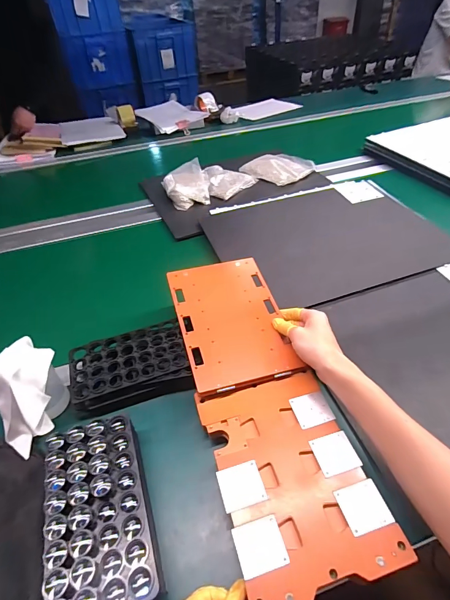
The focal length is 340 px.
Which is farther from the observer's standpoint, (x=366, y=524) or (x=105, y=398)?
(x=105, y=398)

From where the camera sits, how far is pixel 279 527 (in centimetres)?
36.3

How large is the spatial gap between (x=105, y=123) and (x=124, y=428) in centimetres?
130.8

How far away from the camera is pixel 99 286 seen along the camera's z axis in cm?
95.6

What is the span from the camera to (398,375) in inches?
20.67

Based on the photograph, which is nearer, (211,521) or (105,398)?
(211,521)

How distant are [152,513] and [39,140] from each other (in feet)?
4.289

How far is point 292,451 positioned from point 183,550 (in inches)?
6.46

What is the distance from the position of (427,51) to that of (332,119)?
2.102ft

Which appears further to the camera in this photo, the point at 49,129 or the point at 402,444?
the point at 49,129

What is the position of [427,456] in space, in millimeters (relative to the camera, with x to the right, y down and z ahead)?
(208, 160, 353)

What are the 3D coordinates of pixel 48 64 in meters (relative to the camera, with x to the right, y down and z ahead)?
(-0.786, -1.047, 1.526)

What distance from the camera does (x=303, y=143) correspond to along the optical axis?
102.46 inches

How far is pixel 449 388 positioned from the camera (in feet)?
1.590

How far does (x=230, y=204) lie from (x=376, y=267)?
396 millimetres

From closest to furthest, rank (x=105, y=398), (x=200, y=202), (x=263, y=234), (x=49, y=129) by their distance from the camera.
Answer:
(x=105, y=398), (x=263, y=234), (x=200, y=202), (x=49, y=129)

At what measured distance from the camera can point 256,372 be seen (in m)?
0.485

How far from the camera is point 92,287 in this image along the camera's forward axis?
0.961 m

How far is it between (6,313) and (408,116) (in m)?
2.335

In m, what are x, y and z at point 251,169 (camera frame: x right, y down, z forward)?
(0.080, -0.392, 1.029)

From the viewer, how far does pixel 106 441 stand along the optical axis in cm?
41.4

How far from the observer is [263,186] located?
3.080 ft

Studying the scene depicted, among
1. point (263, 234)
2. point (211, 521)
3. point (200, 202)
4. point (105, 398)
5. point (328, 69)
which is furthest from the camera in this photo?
point (328, 69)
